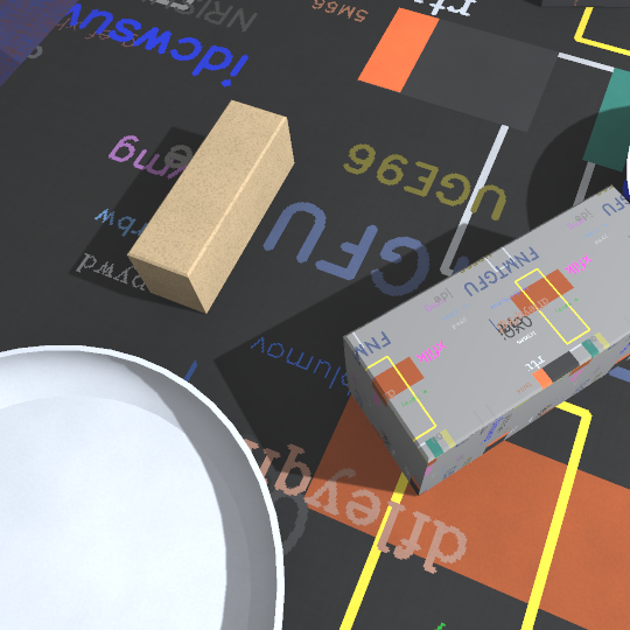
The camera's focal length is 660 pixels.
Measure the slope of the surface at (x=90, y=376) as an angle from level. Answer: 46 deg
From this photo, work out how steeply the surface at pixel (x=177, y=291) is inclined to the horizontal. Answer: 90 deg
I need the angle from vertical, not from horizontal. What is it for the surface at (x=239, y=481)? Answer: 49 deg
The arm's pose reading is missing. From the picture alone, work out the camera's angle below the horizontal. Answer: 63 deg
